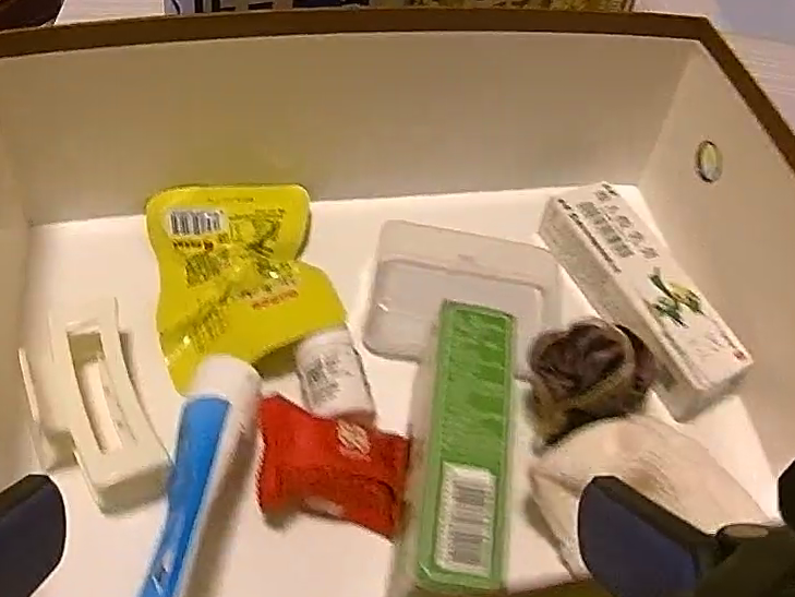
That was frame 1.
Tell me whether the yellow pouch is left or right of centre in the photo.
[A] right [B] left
B
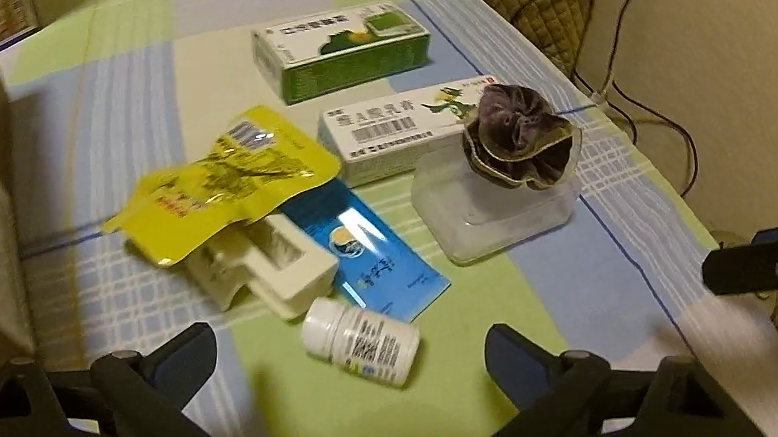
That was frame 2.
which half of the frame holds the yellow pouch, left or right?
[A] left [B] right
A
